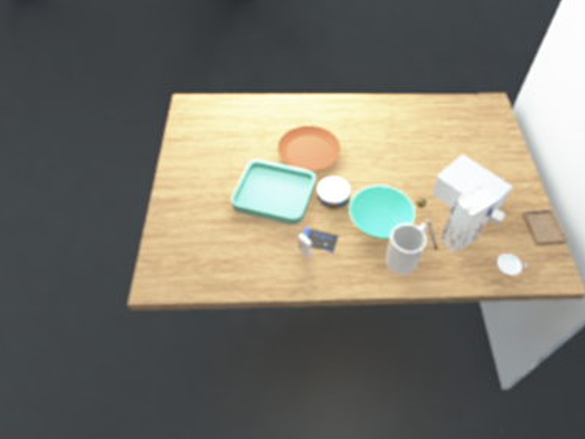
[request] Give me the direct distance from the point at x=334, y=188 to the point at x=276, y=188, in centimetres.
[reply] 15 cm.
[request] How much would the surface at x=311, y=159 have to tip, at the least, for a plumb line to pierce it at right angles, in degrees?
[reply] 1 deg.
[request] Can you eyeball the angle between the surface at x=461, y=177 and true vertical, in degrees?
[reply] 90 deg.
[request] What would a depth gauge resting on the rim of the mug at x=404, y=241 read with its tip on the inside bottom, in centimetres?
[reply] 10 cm.
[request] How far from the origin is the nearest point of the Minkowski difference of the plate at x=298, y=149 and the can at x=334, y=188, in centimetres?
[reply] 4 cm.
